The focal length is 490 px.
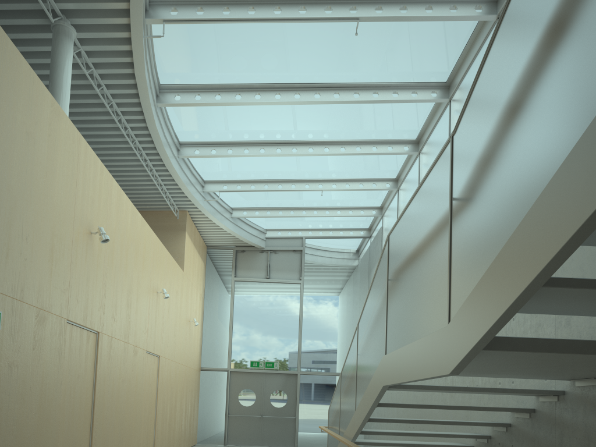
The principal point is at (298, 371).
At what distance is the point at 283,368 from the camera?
14.1 m

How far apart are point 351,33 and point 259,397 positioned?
30.8ft

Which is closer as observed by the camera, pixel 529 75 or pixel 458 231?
pixel 529 75

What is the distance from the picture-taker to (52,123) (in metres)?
4.80

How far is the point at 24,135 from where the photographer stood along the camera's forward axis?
14.1 ft

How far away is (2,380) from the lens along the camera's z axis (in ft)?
13.5

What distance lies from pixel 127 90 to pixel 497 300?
6667 mm

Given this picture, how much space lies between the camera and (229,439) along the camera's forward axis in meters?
14.0

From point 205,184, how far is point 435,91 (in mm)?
5283

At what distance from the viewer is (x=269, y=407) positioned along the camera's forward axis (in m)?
14.0

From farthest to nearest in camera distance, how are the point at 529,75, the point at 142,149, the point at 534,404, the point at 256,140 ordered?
the point at 256,140
the point at 142,149
the point at 534,404
the point at 529,75

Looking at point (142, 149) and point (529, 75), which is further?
point (142, 149)

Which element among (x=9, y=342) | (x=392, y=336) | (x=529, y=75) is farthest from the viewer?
(x=9, y=342)

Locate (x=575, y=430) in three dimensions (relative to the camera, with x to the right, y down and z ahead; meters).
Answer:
(2.23, 0.47, 3.98)

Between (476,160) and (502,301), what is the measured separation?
77 cm

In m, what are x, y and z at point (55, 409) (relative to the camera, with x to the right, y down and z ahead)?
(-2.50, 0.39, 5.10)

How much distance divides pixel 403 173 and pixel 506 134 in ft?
30.6

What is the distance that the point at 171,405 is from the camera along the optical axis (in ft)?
34.4

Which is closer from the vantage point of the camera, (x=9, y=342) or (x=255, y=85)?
(x=9, y=342)

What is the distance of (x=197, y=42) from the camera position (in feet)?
21.2

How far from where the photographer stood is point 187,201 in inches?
423

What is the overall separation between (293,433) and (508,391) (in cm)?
1019

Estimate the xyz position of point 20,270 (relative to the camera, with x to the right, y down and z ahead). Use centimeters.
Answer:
(-243, -88, 432)
